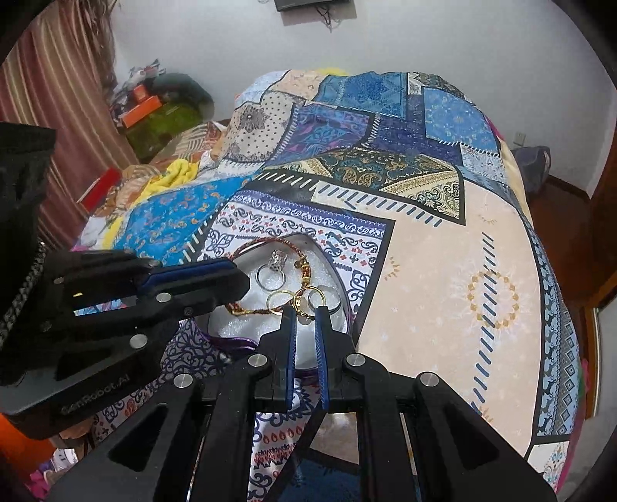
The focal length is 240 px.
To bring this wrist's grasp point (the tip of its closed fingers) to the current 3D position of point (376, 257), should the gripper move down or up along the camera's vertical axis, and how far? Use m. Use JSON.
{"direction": "up", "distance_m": 0.035}

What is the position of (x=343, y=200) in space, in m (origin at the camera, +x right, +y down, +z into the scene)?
(0.043, -0.055, 0.230)

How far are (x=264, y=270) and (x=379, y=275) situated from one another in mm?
89

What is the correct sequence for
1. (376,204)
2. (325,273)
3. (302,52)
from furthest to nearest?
(302,52) > (376,204) > (325,273)

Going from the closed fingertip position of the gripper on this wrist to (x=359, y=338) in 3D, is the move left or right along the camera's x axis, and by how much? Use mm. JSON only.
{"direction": "right", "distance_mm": 39}

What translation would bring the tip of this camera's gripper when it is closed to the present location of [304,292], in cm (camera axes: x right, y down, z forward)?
(0.2, -1.2, 2.9)

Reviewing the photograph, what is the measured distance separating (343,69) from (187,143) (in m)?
0.951

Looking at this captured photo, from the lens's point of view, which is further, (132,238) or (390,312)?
(132,238)

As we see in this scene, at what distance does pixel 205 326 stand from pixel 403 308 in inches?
5.40

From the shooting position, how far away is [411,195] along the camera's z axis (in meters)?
0.219

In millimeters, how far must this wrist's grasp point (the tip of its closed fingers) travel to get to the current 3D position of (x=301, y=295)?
29

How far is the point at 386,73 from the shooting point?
1.760ft

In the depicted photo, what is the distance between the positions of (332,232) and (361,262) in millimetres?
41

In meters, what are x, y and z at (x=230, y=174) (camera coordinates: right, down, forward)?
(-0.152, -0.177, 0.489)

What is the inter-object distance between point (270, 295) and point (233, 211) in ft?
0.392

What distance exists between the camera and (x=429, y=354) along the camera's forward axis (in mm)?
135

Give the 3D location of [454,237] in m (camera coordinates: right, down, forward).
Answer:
(0.145, -0.017, 0.190)

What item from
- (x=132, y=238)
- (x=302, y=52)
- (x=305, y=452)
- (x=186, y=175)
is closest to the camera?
(x=305, y=452)

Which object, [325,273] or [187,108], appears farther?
[187,108]

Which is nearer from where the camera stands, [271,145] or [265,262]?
[265,262]

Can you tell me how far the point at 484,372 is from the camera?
11.5 centimetres

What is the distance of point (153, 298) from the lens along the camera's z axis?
92 mm

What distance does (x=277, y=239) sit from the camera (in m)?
0.171

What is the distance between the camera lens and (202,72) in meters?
1.225

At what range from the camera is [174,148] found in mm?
995

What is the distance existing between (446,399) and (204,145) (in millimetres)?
1090

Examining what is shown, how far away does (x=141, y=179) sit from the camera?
804 mm
